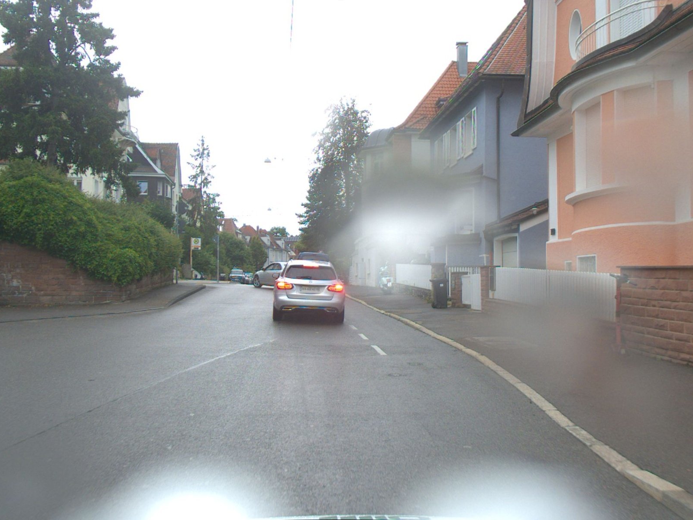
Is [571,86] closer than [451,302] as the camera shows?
Yes

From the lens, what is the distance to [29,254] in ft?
72.1

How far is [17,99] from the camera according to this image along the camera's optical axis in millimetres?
27800

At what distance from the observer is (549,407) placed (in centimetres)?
728

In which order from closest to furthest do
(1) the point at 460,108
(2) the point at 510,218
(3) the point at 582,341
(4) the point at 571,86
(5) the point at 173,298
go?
(3) the point at 582,341 → (4) the point at 571,86 → (5) the point at 173,298 → (2) the point at 510,218 → (1) the point at 460,108

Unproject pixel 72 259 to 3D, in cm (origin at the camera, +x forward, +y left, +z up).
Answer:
(2177, 855, 2)

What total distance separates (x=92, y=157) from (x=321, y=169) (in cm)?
2453

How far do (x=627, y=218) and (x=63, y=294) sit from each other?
1671cm

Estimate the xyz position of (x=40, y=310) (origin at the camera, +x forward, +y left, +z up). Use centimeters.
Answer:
(1963, 865, -135)

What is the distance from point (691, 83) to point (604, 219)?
3.02 meters

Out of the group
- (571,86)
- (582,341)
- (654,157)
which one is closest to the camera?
(582,341)

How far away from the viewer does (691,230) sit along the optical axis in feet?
43.6

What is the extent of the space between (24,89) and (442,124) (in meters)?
18.0

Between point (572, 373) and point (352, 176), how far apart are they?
44.1 m

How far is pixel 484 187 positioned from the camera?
26.1 m

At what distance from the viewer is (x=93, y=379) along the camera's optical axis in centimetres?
869

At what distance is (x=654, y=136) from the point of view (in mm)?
14134

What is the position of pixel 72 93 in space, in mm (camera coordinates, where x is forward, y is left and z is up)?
(28424, 11221, 6465)

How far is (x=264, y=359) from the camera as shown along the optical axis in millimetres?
10828

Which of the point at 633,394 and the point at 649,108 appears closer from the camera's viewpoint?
the point at 633,394

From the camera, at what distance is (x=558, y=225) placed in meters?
19.4

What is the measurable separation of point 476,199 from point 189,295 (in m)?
11.4

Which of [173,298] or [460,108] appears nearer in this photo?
[173,298]
